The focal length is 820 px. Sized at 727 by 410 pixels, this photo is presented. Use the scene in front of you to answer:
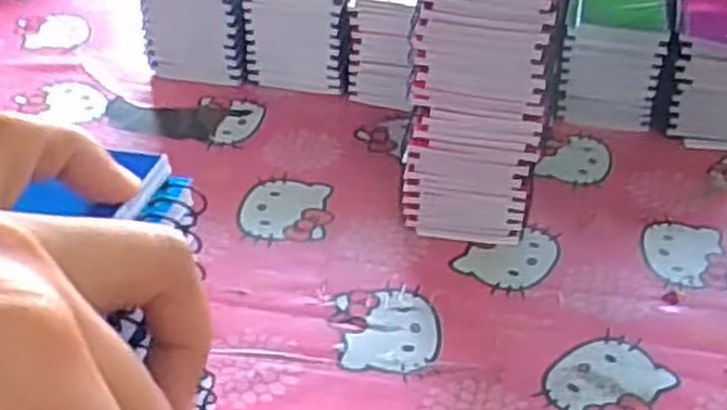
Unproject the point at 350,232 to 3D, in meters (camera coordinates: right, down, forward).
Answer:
(-0.010, 0.022, 0.651)

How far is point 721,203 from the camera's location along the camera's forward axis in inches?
27.01

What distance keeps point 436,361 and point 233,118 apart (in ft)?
1.139

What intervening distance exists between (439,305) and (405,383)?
0.077 metres

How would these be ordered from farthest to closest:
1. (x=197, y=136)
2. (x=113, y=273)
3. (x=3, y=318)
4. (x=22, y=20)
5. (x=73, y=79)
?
(x=22, y=20) > (x=73, y=79) > (x=197, y=136) > (x=113, y=273) > (x=3, y=318)

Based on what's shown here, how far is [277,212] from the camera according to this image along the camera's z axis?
0.671 m

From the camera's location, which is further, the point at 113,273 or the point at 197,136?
the point at 197,136

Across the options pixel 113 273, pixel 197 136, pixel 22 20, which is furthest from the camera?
pixel 22 20

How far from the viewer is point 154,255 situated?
0.179m

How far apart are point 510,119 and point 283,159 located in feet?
0.762

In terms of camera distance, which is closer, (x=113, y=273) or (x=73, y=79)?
(x=113, y=273)

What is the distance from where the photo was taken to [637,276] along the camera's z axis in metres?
0.610

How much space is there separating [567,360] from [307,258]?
8.29 inches

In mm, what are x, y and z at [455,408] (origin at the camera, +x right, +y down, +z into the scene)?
(58, 128, 508)

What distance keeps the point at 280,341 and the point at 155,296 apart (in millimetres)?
384

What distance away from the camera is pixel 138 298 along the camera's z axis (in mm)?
178

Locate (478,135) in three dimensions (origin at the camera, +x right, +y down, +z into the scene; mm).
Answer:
(84, -51, 595)

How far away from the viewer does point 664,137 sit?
774mm

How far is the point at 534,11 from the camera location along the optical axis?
1.760 feet

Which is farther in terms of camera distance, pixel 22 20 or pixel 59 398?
pixel 22 20

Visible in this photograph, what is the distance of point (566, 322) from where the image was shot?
1.867 feet

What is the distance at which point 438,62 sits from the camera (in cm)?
57.3

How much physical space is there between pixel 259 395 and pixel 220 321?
0.072 meters
